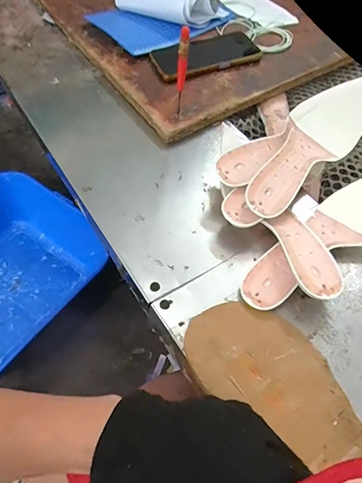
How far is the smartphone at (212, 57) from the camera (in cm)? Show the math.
Edges: (156, 69), (255, 45)
Physical size parallel to the image plane: about 15.7 cm
Size in pixels = sqrt((255 - 156)^2 + (69 - 45)^2) = 102 px
Focal length: about 370 px
Depth = focal length * physical size / size in pixels = 370 * 15.7 / 102 = 57.0 cm
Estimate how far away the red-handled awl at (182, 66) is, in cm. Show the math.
Edges: (186, 25), (177, 116)
Physical size parallel to the image plane: about 11.0 cm
Size in pixels = sqrt((186 - 177)^2 + (116 - 25)^2) = 91 px
Depth = focal length * physical size / size in pixels = 370 * 11.0 / 91 = 44.7 cm
